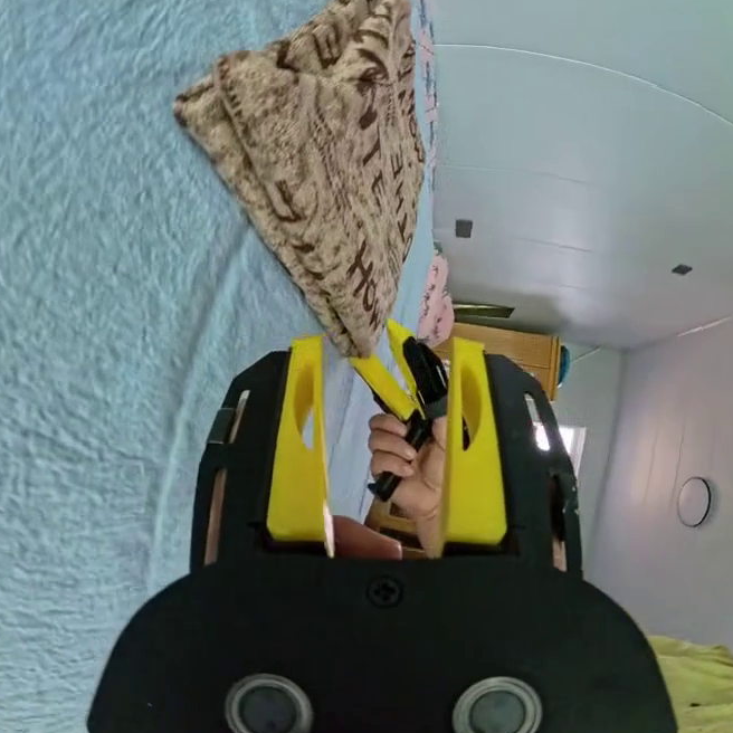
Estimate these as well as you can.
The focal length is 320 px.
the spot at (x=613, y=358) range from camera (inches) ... 143.9
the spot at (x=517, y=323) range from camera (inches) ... 139.1
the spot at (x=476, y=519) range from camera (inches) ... 2.6
